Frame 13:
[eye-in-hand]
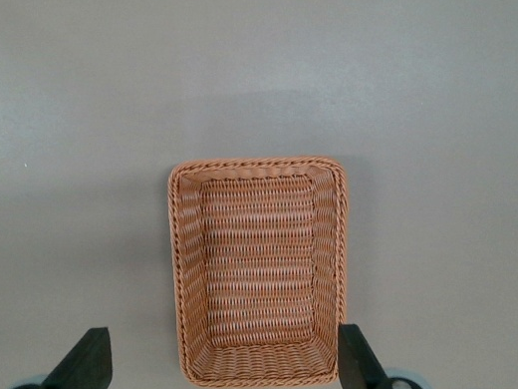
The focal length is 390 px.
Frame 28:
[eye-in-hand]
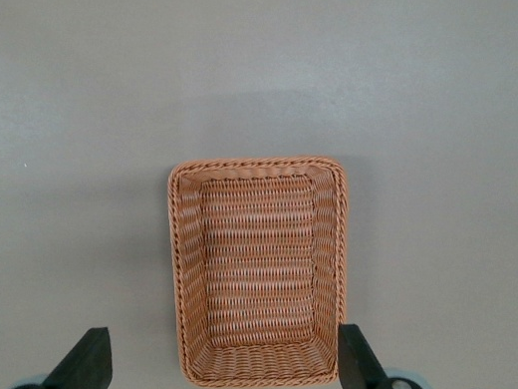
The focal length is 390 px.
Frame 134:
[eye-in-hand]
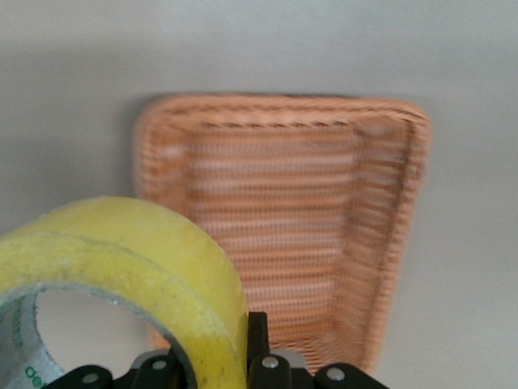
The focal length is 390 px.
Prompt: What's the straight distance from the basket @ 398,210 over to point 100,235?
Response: 313 millimeters

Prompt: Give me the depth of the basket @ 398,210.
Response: 368 millimeters

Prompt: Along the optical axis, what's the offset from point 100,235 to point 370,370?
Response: 340 millimeters

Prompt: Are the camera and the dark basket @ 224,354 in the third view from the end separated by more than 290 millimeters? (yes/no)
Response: yes

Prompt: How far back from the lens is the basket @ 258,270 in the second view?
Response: 599 millimeters

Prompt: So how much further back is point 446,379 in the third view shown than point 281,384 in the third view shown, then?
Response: 470 millimeters

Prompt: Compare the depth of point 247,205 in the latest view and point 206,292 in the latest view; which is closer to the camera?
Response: point 206,292 in the latest view

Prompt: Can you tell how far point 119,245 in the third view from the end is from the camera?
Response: 593 millimeters

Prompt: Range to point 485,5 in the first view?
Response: 538 millimeters

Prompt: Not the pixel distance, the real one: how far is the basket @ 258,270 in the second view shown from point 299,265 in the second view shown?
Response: 64 millimeters

